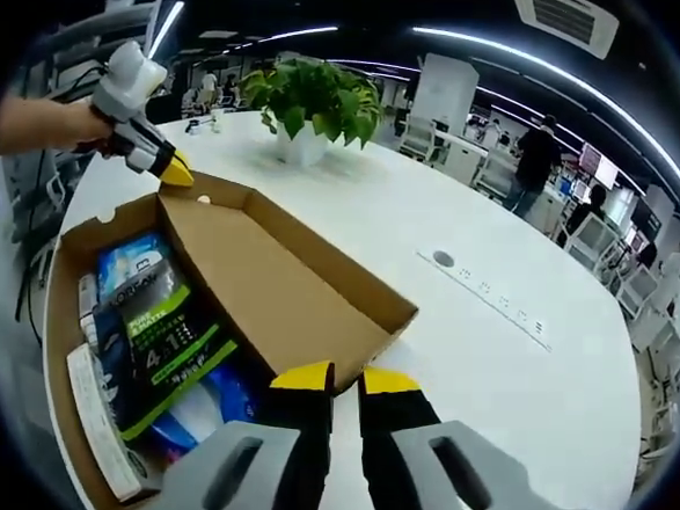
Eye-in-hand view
### i need the depth for the spot at x=262, y=154
a) 669.0 centimetres
b) 308.9 centimetres
c) 142.7 centimetres
d) 65.9 centimetres
d

### i need the depth for the spot at x=503, y=335
a) 13.8 centimetres
b) 27.4 centimetres
b

### i need the depth for the spot at x=331, y=197
a) 49.6 centimetres
b) 79.9 centimetres
a

